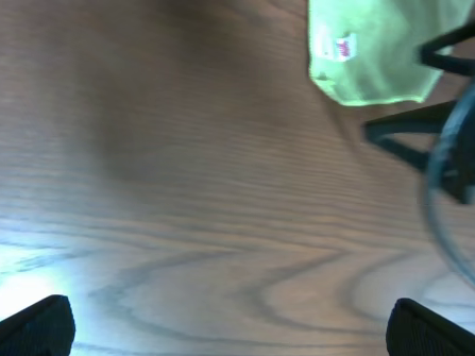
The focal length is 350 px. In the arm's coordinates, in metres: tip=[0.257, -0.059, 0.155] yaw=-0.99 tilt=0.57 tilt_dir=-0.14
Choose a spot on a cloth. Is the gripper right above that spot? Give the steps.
Cloth: at (369, 33)
Spot straight below the gripper: (136, 229)
Gap right in the image ≈ 0.206 m
Gap up in the image ≈ 0.170 m
Image right, in the arm's axes = (cos(yaw), sin(yaw)) = (cos(-0.99), sin(-0.99)) = (0.549, -0.836)
Image up, in the arm's axes = (-sin(yaw), cos(yaw)) = (0.836, 0.549)
Move = gap right × image right + gap up × image up = 0.206 × (0.549, -0.836) + 0.170 × (0.836, 0.549) = (0.255, -0.079) m
Goal = tip + move = (0.257, -0.059) + (0.255, -0.079) = (0.512, -0.138) m
Distance to move = √(0.255² + (-0.079)²) = 0.267 m
Lined up (within 0.02 m)? 0.267 ≥ 0.02, so no
